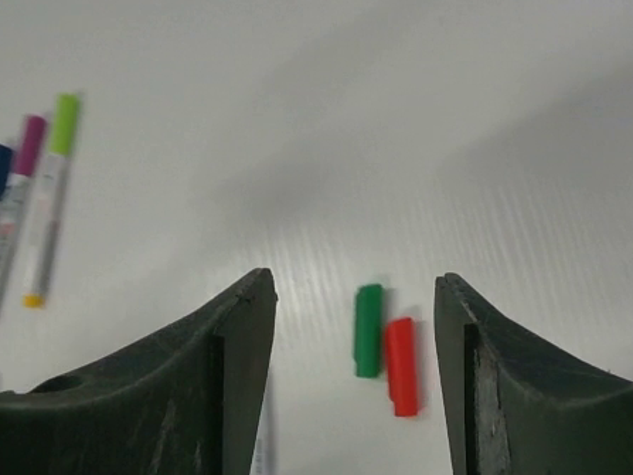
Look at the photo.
> Seen from the camera, does reaching the green cap seen at (68, 102) from its right put the hand between the red cap seen at (401, 332) and the green cap seen at (68, 102)?
Yes
> Stretching a string straight from the camera to each, which of the red cap seen at (401, 332) or the green cap seen at (68, 102) needs more string?
The green cap
> If a robot mixed up left and right and fetched what it thought was the right one of the green cap seen at (68, 102) and the red cap seen at (401, 332) in this image, which would it bring, the red cap seen at (401, 332) or the green cap seen at (68, 102)?
The green cap
> With two side-by-side cameras at this spot, which would have the smaller pixel offset between views: the green cap seen at (68, 102) or the red cap seen at (401, 332)?
The green cap
